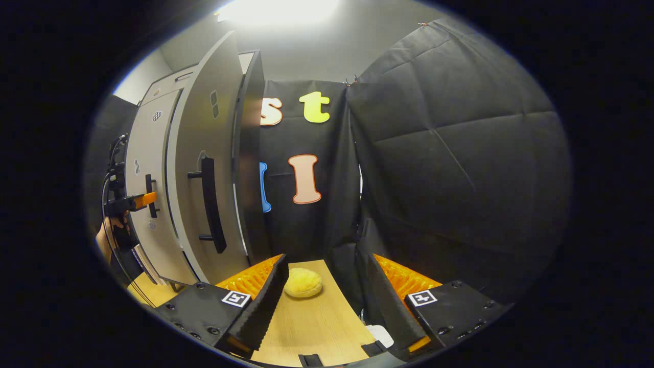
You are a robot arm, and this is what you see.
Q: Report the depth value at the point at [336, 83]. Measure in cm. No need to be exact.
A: 91 cm.
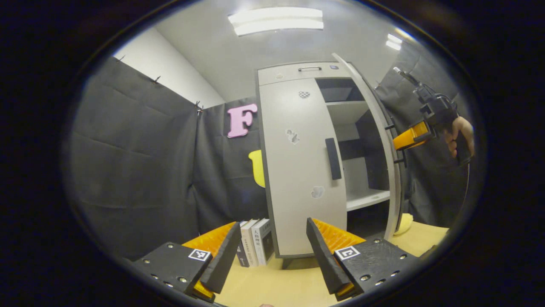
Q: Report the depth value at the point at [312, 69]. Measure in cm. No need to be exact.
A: 55 cm.
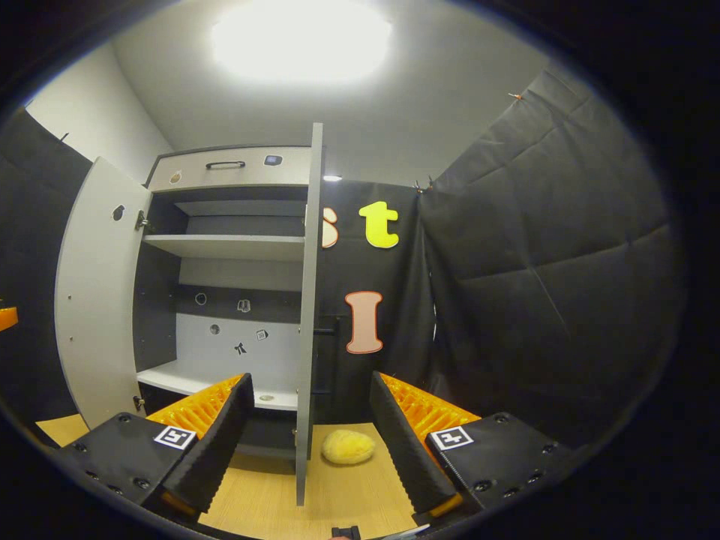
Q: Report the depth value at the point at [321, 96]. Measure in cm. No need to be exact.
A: 118 cm.
